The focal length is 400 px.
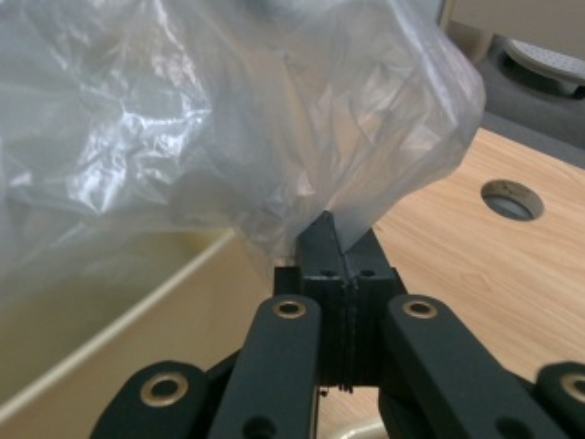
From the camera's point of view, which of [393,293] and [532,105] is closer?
[393,293]

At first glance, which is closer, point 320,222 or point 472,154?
point 320,222

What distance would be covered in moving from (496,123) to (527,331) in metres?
1.435

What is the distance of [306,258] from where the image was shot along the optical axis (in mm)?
87

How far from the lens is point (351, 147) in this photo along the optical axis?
0.349 ft

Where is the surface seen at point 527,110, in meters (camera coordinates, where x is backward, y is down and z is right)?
(-1.524, -0.422, 0.912)

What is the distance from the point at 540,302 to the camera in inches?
10.09

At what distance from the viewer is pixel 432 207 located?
1.035ft

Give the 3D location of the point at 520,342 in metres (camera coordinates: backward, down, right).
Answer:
(-0.237, 0.074, 0.137)

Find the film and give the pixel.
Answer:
(183, 138)

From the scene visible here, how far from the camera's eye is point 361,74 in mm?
110

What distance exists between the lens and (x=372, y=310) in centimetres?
8.0

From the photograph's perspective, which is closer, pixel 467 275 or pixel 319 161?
pixel 319 161

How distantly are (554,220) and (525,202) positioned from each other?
0.025 metres

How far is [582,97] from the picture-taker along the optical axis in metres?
1.586

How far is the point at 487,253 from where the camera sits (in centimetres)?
28.4

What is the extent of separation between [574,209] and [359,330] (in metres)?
0.321

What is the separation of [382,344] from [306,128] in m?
0.059
